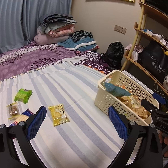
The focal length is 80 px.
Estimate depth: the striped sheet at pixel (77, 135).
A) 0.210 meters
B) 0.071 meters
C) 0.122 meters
A)
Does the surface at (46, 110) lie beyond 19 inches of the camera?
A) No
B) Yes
A)
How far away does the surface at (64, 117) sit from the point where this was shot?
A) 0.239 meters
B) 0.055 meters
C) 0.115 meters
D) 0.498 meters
A)
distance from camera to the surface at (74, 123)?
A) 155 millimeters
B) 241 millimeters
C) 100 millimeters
B)
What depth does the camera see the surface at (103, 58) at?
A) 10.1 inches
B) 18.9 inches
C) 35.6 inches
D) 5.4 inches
C)
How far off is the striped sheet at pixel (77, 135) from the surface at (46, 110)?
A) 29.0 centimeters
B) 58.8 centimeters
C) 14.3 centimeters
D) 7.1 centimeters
C)
